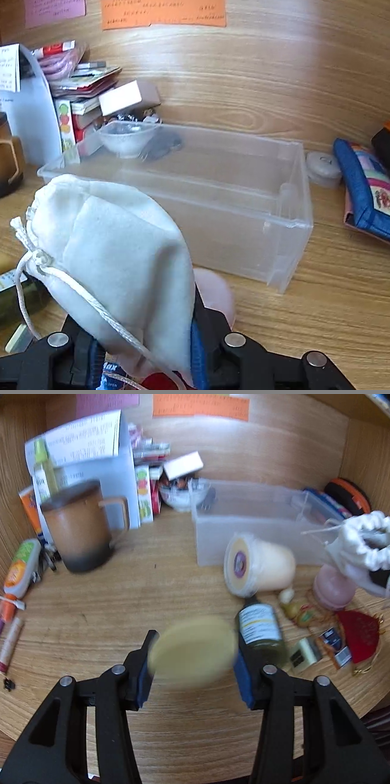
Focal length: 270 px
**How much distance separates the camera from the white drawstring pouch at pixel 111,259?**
Approximately 8.2 centimetres.

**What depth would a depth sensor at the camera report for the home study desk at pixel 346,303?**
It's about 21.5 centimetres away.

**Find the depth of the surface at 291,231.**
Roughly 19.2 centimetres.

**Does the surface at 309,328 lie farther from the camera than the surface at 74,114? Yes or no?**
no

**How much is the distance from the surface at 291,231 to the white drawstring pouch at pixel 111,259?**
It's about 14.7 centimetres.

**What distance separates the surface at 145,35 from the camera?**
Around 38.8 centimetres.

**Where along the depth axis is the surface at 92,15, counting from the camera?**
The surface at 92,15 sits about 37.7 centimetres away.

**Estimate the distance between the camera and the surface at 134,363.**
The depth is 7.9 centimetres.

